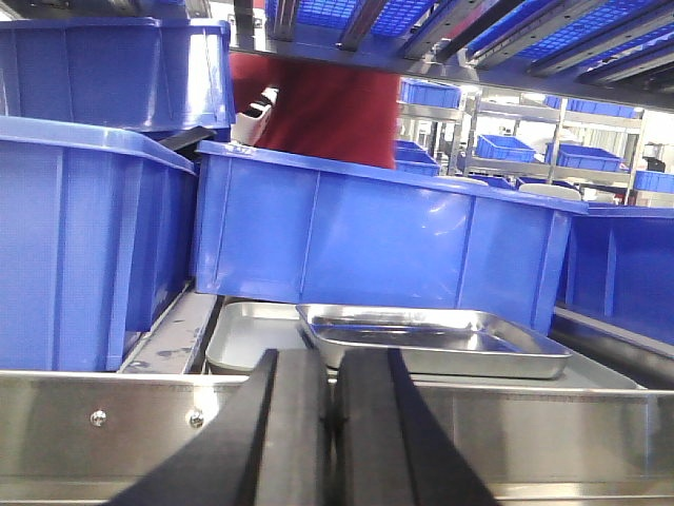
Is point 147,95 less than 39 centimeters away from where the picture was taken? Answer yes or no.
No
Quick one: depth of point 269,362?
10.7 centimeters
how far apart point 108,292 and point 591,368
40.9 centimeters
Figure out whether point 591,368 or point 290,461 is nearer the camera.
Point 290,461
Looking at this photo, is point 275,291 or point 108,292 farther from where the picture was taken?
Point 275,291
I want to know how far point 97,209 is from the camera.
31.6 centimeters
